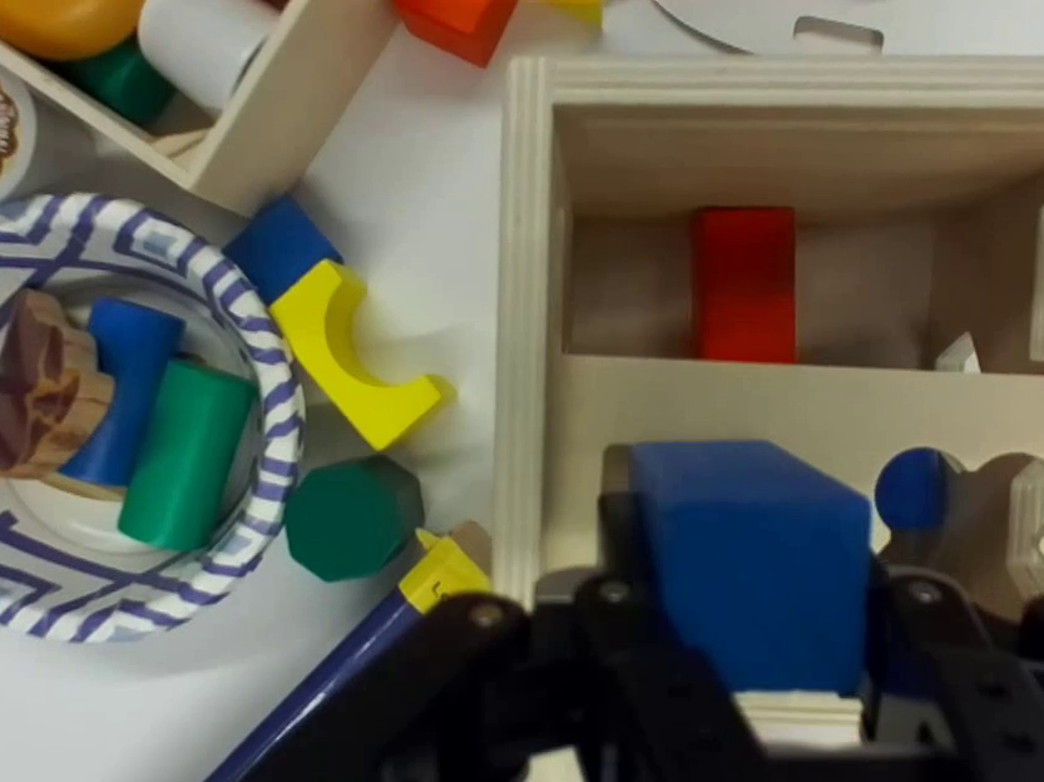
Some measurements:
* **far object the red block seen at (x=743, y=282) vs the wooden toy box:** the red block
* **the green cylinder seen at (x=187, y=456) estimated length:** 60 millimetres
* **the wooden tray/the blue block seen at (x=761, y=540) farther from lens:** the wooden tray
